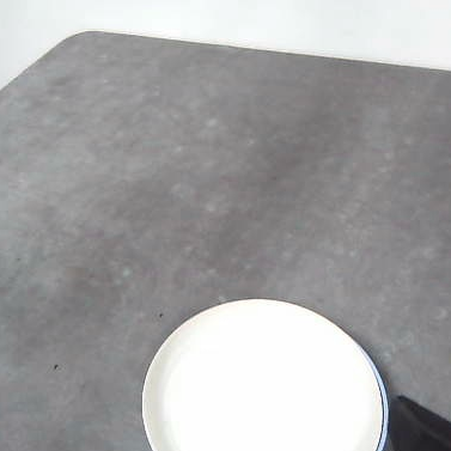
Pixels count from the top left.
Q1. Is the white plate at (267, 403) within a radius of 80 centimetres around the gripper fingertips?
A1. yes

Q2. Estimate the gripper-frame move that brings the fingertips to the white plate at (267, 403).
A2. right by 6.9 centimetres, then down by 20.3 centimetres, then forward by 31.0 centimetres

